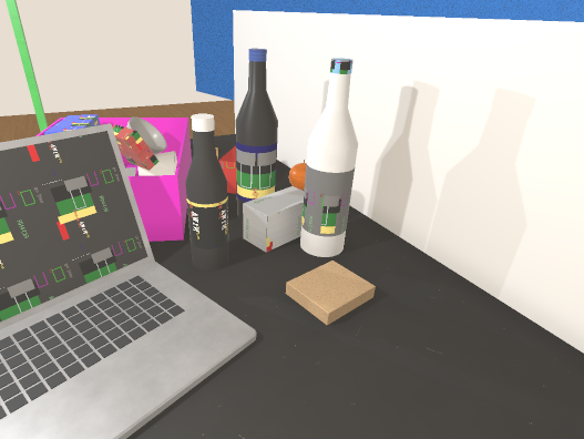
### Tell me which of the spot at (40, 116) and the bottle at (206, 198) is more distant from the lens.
spot at (40, 116)

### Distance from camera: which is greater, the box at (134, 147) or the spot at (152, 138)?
spot at (152, 138)

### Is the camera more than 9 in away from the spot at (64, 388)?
Yep.

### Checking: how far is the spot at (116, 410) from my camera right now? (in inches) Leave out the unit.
14.4

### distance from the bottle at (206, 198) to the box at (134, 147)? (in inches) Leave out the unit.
11.0

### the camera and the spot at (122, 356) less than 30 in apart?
Yep.

